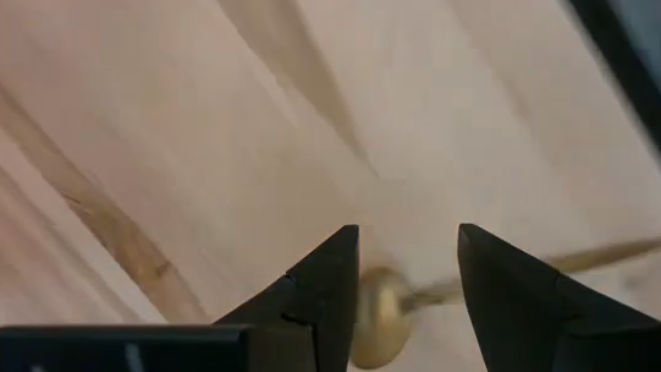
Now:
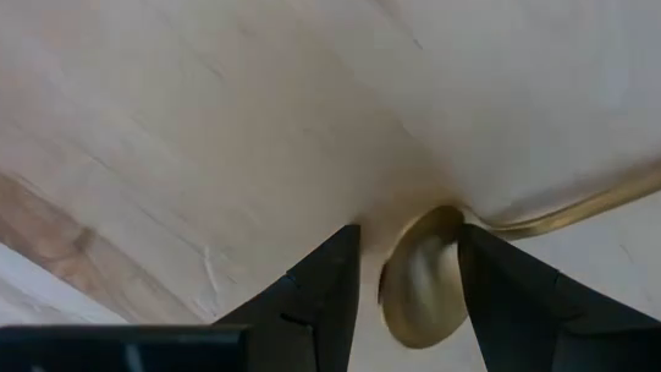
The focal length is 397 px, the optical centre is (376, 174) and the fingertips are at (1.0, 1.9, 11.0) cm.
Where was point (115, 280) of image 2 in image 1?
[173, 298]
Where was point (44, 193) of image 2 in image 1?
[151, 237]
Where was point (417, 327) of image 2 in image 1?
[362, 354]
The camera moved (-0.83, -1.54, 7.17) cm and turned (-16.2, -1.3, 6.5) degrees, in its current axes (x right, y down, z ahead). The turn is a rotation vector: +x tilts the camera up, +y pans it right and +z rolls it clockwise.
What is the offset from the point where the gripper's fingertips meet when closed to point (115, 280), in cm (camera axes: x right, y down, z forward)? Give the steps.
In image 1: (173, 298)
Lens distortion: small
Corrected for the turn = (173, 298) rotated by (16.2, 1.3, -6.5) degrees = (203, 201)
Disparity in x = 203 - 115 = 88 px
Pixels from centre = 203 - 376 = -173 px
Depth = (focal length * move right - pixels from centre * move ahead) / disparity = (397 * (-0.83) - (-173) * 7.17) / 88 = (-329.51 - (-1240.41)) / 88 = 910.9 / 88 = 10.4 cm
Right of the camera = (x - centre x) * depth / focal length = (115 - 376) * 10.4 / 397 = -6.8 cm
Down from the camera = (y - centre y) * depth / focal length = (280 - 174) * 10.4 / 397 = 2.8 cm
Offset = (right, down, depth) - fingertips = (-6.8, 2.8, 10.4) - (1.0, 1.9, 11.0) = (-7.8, 0.9, -0.6) cm
Would the fingertips close on that exact spot? no
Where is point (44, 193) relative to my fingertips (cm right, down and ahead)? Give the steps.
In image 1: (151, 237)
Lens distortion: small
Corrected for the turn = (151, 237) rotated by (16.2, 1.3, -6.5) degrees = (168, 148)
Disparity in x = 168 - 44 = 124 px
Pixels from centre = 168 - 376 = -208 px
Depth = (focal length * move right - pixels from centre * move ahead) / disparity = (397 * (-0.83) - (-208) * 7.17) / 124 = (-329.51 - (-1491.36)) / 124 = 1161.85 / 124 = 9.4 cm
Right of the camera = (x - centre x) * depth / focal length = (44 - 376) * 9.4 / 397 = -7.9 cm
Down from the camera = (y - centre y) * depth / focal length = (193 - 174) * 9.4 / 397 = 0.4 cm
Offset = (right, down, depth) - fingertips = (-7.9, 0.4, 9.4) - (1.0, 1.9, 11.0) = (-8.9, -1.5, -1.6) cm
Would the fingertips close on that exact spot? no
